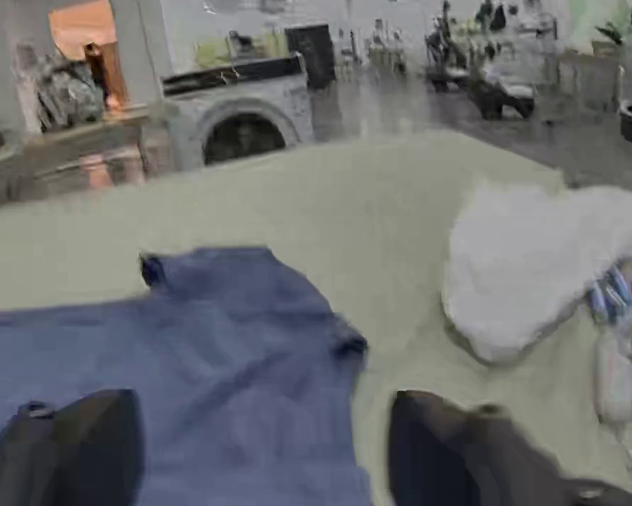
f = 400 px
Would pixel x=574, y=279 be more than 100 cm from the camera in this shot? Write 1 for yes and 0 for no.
0
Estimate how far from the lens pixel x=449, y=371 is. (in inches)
I'd say 14.0 in.
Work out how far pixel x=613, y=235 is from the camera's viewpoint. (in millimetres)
The camera is 463 mm from pixel x=613, y=235.
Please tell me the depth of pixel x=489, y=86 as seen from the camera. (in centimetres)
381.2 cm, roughly.
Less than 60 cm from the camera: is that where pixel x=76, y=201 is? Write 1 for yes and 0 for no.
0
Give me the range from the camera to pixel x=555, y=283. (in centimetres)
It's about 40.0 cm away.
